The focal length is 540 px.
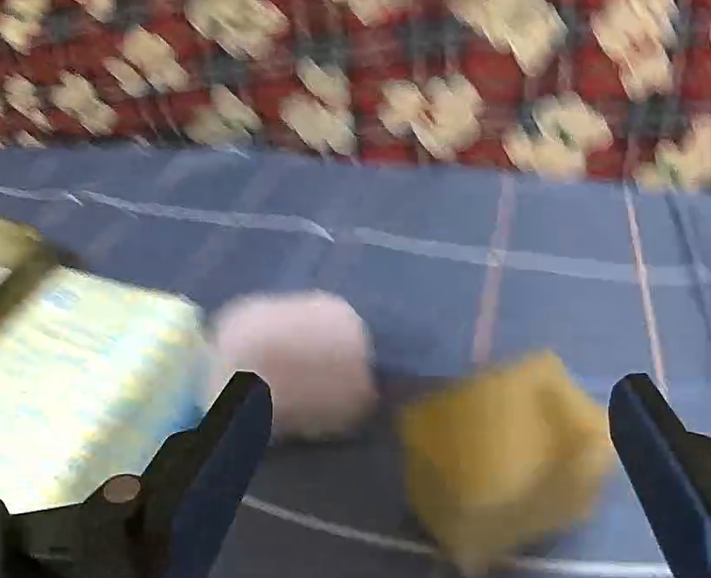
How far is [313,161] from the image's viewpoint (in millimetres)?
414

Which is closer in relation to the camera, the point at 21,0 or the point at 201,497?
the point at 201,497

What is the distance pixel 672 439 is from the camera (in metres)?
0.080

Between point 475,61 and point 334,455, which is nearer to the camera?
point 334,455

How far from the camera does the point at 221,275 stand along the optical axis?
1.052ft

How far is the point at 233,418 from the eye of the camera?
101 millimetres

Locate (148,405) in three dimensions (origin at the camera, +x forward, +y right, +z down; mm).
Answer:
(196, -82, 46)

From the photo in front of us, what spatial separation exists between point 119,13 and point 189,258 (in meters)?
0.225

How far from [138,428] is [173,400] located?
0.022 metres

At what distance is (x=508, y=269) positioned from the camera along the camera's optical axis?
0.302 m

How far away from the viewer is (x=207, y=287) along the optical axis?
313mm

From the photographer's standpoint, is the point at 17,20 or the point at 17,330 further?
the point at 17,20

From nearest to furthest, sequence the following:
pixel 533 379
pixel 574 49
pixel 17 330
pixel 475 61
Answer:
pixel 533 379 → pixel 17 330 → pixel 574 49 → pixel 475 61

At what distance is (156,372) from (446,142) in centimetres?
28.5

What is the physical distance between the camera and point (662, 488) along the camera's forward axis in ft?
0.254

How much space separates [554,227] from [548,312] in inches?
3.29

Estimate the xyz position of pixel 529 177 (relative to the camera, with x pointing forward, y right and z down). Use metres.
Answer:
(0.380, 0.129, -0.082)

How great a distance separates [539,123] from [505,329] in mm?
182

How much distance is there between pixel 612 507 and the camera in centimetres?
18.0

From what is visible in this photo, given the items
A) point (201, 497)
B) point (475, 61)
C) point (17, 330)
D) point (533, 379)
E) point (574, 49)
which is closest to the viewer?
point (201, 497)

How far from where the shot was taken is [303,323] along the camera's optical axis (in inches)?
9.27

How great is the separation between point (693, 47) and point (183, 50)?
0.385 metres

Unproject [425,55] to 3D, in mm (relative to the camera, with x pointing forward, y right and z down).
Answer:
(351, 46, -164)
